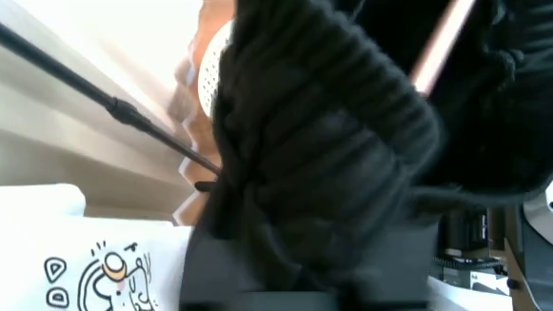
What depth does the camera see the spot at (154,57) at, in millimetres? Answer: Somewhere near 1090 mm.
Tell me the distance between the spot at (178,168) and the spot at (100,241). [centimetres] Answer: Just about 81.2 cm.
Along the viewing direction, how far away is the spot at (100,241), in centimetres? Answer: It's 51.1 cm away.
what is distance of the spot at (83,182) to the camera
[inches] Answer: Its depth is about 29.1 in.
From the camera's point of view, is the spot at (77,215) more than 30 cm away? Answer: yes
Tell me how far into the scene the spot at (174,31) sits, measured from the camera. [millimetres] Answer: 1248 mm from the camera.
